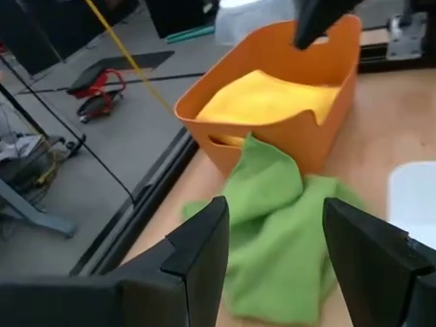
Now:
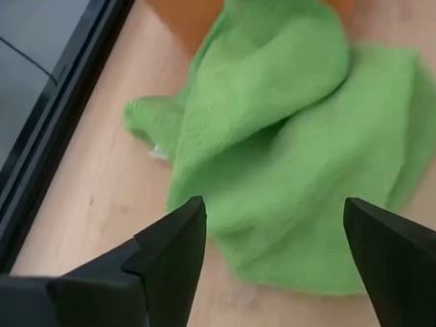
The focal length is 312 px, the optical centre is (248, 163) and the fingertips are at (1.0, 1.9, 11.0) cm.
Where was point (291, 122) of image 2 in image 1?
[269, 216]
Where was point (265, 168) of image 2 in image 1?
[252, 241]
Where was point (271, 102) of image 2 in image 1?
[258, 203]
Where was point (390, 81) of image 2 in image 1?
[324, 192]
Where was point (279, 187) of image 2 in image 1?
[256, 247]
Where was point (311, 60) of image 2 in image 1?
[281, 183]
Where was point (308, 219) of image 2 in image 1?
[270, 265]
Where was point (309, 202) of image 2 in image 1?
[271, 255]
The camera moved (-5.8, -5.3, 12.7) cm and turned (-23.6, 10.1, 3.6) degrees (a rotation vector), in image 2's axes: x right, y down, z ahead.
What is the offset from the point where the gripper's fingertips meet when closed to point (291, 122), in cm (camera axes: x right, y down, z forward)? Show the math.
In image 1: (269, 216)
Lens distortion: small
With the camera's turn undone = (269, 216) rotated by (23.6, -10.1, -3.6) degrees = (212, 85)
Shift in x = 212 - 291 = -79 px
Pixels from centre = 212 - 248 = -36 px
Depth = (focal length × move right - pixels from centre × move ahead) / shift = (312 × (-5.8) - (-36) × 12.7) / (-79) = (-1809.6 - (-457.2)) / (-79) = -1352.4 / (-79) = 17.1 cm
Right of the camera = (x - centre x) × depth / focal length = (291 - 248) × 17.1 / 312 = 2.4 cm
Down from the camera = (y - centre y) × depth / focal length = (122 - 163) × 17.1 / 312 = -2.2 cm
From the fingertips = (right, down, depth) - fingertips = (2.4, -2.2, 17.1) - (1.0, 1.9, 11.0) = (1.4, -4.1, 6.1) cm
Between the fingers? no
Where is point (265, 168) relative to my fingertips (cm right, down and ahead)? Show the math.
In image 1: (252, 241)
Lens distortion: small
With the camera's turn undone = (252, 241) rotated by (23.6, -10.1, -3.6) degrees = (197, 112)
Shift in x = 197 - 265 = -68 px
Pixels from centre = 197 - 248 = -51 px
Depth = (focal length × move right - pixels from centre × move ahead) / shift = (312 × (-5.8) - (-51) × 12.7) / (-68) = (-1809.6 - (-647.7)) / (-68) = -1161.9 / (-68) = 17.1 cm
Right of the camera = (x - centre x) × depth / focal length = (265 - 248) × 17.1 / 312 = 0.9 cm
Down from the camera = (y - centre y) × depth / focal length = (168 - 163) × 17.1 / 312 = 0.3 cm
From the fingertips = (right, down, depth) - fingertips = (0.9, 0.3, 17.1) - (1.0, 1.9, 11.0) = (-0.1, -1.6, 6.1) cm
Between the fingers? no
